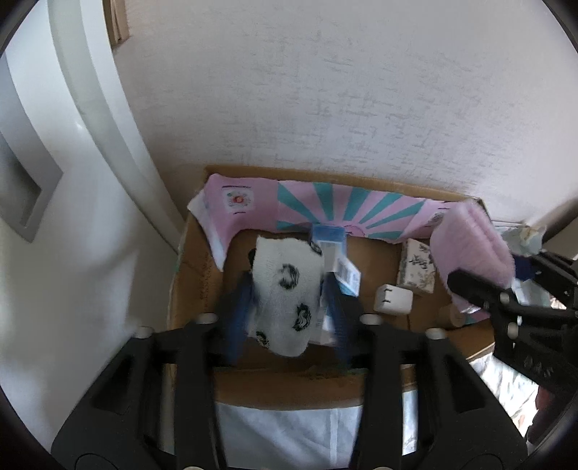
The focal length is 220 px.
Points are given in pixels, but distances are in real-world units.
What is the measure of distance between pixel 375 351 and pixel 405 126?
0.180 metres

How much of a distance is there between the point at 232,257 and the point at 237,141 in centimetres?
11.9

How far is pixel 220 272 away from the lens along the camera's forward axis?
20.9cm

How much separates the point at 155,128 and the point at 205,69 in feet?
0.229

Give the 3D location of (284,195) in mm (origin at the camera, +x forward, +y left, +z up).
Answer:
(204, 2, 37)

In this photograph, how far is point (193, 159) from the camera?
187 millimetres

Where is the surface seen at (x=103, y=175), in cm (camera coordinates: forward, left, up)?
(13.2, 15.0, 4.9)

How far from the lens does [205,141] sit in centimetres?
17.1

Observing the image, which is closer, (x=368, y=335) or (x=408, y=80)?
(x=368, y=335)

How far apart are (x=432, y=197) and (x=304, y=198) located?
0.141m

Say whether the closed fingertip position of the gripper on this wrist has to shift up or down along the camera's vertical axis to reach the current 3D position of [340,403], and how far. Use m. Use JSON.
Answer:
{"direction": "down", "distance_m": 0.074}

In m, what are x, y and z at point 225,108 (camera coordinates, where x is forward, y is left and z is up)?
(0.145, 0.047, 0.097)

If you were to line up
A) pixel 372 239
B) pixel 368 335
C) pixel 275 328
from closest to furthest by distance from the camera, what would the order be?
pixel 368 335 → pixel 275 328 → pixel 372 239

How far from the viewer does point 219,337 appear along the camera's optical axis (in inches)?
2.94

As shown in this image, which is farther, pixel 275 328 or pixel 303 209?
pixel 303 209

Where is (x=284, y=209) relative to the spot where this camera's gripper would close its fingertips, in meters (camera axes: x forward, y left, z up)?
(0.090, 0.002, 0.060)

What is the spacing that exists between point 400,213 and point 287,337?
17.7 cm

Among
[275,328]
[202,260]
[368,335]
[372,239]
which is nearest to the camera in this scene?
[368,335]

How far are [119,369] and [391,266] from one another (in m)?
0.278

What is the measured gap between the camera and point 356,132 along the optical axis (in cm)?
16.9

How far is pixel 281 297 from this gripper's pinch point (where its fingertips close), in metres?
0.014

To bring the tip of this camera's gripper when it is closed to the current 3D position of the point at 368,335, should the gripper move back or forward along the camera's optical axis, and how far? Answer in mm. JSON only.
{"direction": "back", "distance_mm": 57}

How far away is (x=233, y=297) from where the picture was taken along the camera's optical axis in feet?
0.321

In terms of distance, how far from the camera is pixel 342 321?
0.083 m

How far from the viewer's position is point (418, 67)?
0.107 m

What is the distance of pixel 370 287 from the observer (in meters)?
0.244

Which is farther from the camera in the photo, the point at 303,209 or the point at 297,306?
the point at 303,209
